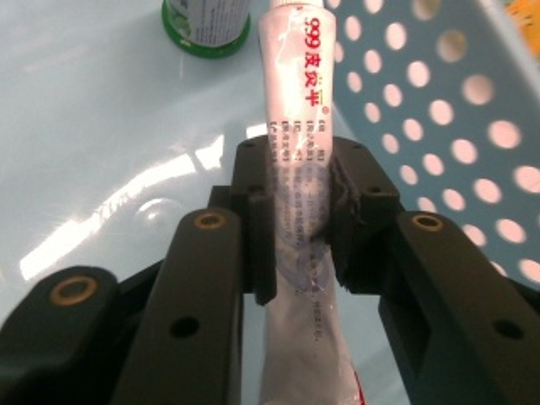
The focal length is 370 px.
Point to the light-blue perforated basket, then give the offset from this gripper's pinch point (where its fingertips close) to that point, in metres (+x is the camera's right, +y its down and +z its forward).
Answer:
(458, 110), offset (0.054, -0.024, 0.007)

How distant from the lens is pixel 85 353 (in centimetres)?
5.2

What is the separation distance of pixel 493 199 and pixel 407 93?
0.05 metres

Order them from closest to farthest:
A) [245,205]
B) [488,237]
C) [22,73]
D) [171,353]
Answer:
[171,353] → [245,205] → [488,237] → [22,73]

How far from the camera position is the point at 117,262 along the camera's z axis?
14.5 centimetres

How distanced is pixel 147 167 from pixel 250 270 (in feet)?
0.28

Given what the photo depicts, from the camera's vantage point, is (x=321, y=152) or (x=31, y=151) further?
(x=31, y=151)

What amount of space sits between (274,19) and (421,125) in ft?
0.23

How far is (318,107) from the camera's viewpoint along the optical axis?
8.7 centimetres

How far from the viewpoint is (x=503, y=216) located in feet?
0.39

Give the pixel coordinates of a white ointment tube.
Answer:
(299, 93)

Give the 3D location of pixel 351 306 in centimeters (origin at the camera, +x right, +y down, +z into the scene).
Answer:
(3.5, 4.5, 15.8)

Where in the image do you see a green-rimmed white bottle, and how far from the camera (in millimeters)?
(206,26), 145 millimeters

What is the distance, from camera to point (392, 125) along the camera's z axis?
0.14 m

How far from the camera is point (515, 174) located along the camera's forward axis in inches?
4.23

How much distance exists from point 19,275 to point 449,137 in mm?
165

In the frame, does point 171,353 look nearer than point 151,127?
Yes

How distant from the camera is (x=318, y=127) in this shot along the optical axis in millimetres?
89

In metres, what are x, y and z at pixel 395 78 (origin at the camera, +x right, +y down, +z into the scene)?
(0.045, -0.045, 0.131)

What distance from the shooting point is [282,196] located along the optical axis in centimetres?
9.4
